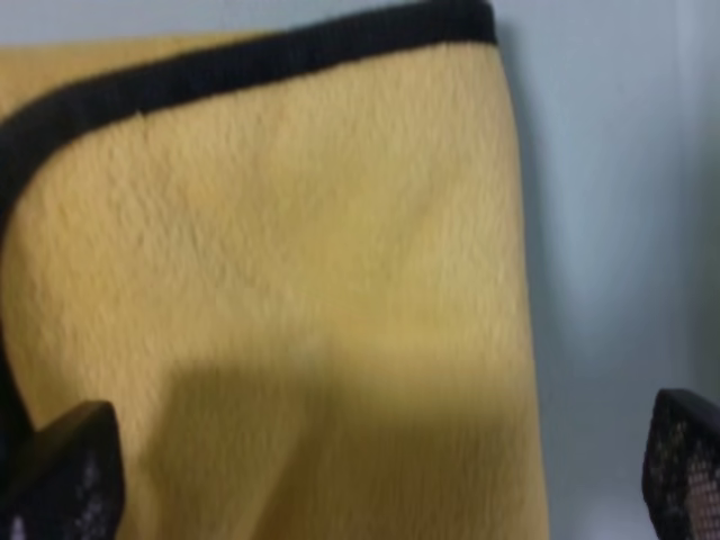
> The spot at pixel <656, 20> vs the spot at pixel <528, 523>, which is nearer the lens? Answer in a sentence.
It looks like the spot at pixel <528, 523> is nearer.
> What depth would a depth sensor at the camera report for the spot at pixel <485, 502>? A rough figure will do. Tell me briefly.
Looks like 14cm.
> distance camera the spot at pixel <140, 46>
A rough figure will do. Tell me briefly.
Depth: 15cm.
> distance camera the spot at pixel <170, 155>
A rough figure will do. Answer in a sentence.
It's about 14cm away.
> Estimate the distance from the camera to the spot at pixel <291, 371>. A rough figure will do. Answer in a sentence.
It's about 15cm away.
